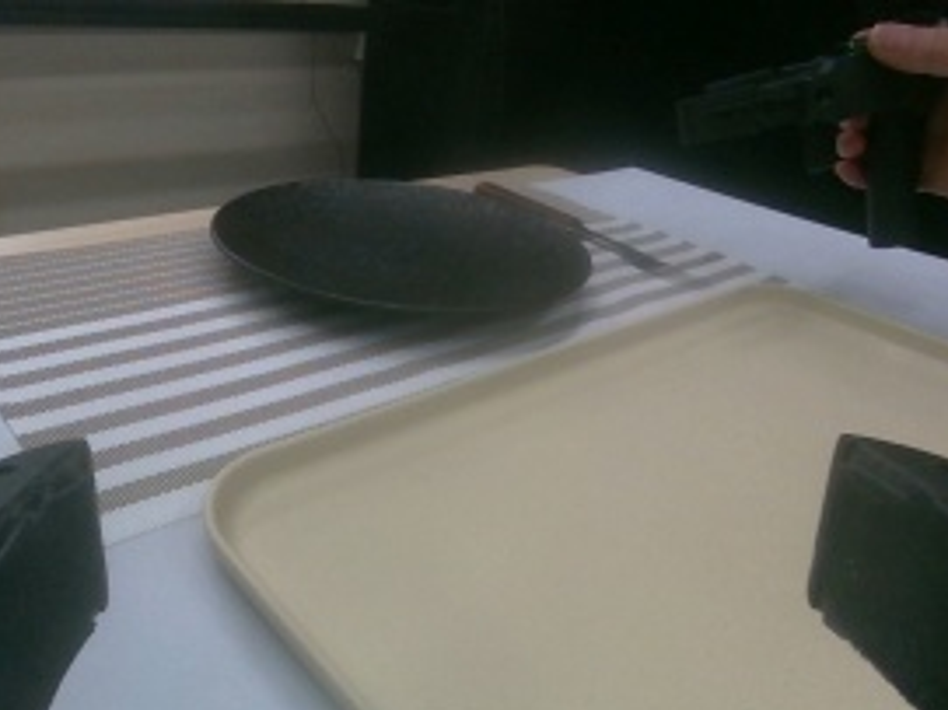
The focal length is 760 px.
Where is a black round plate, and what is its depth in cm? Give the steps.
Location: (400, 246)
Endpoints: (211, 234), (587, 260)
Apparent span = √((587 − 211)² + (260 − 234)²) = 377 px
Actual span ≈ 20.4 cm
Depth = focal length × actual span / apparent span = 760 × 20.4 / 377 = 41.1 cm
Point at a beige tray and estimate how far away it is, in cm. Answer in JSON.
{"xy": [687, 578], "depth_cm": 23.5}
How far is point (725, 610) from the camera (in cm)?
22.4
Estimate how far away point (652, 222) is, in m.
0.568
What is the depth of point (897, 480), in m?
0.077
